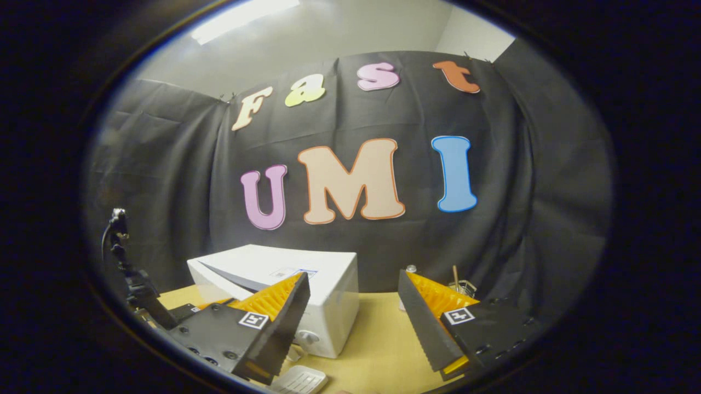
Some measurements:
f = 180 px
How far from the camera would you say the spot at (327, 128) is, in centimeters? 62.8 cm
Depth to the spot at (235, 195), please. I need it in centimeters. 75.8 cm
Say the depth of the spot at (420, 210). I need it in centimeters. 54.5 cm
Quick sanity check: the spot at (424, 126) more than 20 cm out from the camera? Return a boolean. true
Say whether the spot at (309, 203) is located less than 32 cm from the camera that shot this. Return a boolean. false
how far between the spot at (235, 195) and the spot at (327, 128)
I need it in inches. 23.7 in
